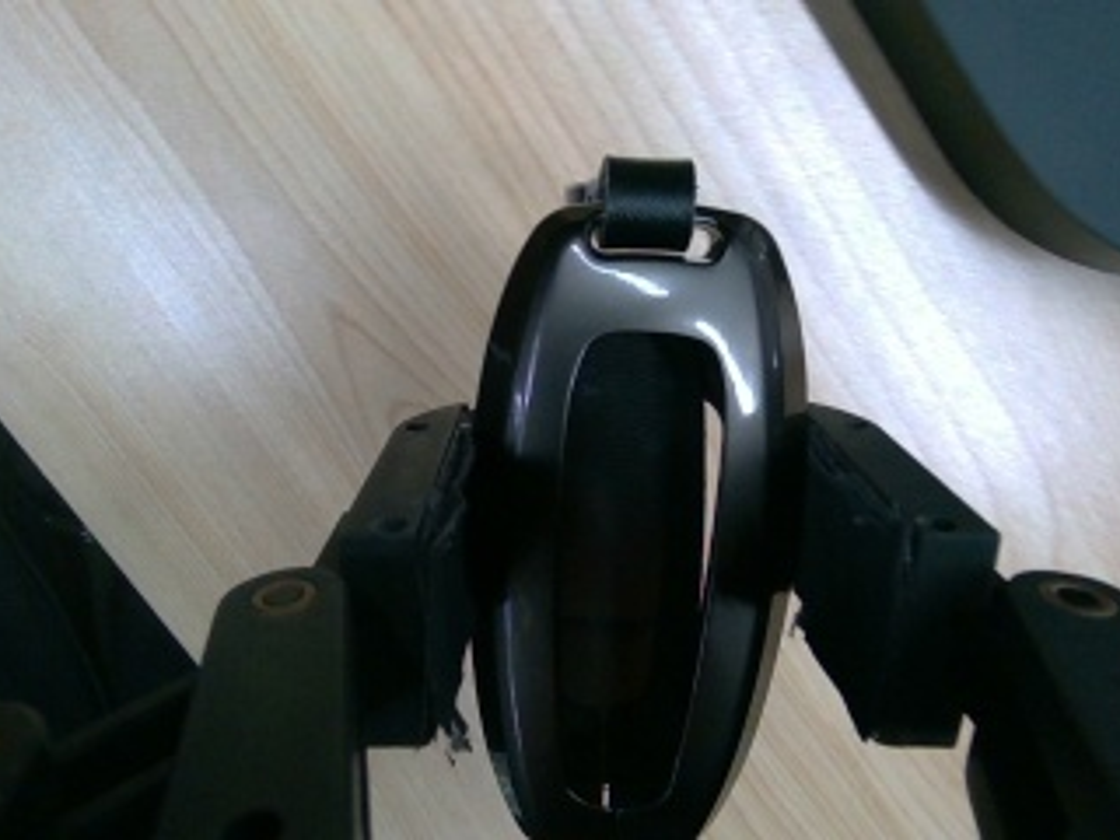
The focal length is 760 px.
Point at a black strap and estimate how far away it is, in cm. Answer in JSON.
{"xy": [642, 190], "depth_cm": 8.7}
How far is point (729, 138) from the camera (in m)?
0.191
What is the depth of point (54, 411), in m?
0.216
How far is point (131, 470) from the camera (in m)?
0.218
